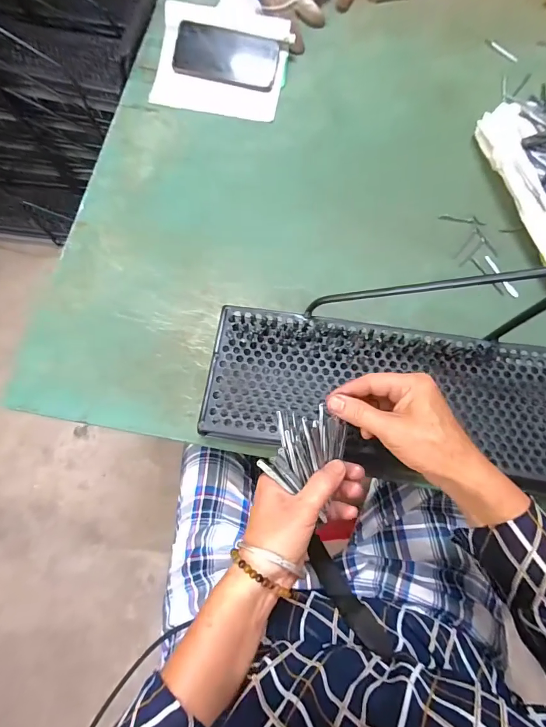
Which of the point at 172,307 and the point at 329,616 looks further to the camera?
the point at 172,307

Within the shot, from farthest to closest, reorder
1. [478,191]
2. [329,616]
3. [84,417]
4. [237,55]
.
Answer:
1. [237,55]
2. [478,191]
3. [84,417]
4. [329,616]

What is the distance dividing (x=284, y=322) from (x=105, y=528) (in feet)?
2.844

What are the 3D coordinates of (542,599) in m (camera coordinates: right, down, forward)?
(0.198, 0.173, 0.280)

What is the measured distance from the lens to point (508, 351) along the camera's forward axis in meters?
0.422

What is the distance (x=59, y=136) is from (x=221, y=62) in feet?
2.163

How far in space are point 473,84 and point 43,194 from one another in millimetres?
1223

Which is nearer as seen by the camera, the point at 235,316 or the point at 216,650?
the point at 216,650

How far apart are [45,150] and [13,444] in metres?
0.827

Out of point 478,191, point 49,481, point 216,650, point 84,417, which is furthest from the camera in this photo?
point 49,481

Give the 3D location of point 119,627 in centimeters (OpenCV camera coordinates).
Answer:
(-38.0, 65.7, 94.9)

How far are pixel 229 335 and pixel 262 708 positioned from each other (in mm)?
311

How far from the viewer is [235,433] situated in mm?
391

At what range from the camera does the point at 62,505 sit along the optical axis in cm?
99.5

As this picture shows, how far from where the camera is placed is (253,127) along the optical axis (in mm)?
597

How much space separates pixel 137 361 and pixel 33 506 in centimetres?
80.8

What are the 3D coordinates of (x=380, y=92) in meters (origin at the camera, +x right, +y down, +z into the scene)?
(0.174, -0.442, 0.622)

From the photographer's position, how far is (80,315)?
0.492 meters

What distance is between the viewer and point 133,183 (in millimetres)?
553

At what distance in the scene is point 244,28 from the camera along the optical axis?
61.5cm

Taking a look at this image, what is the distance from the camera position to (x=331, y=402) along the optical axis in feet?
1.111

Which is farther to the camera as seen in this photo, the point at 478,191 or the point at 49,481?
the point at 49,481

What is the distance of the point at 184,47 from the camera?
0.612 m
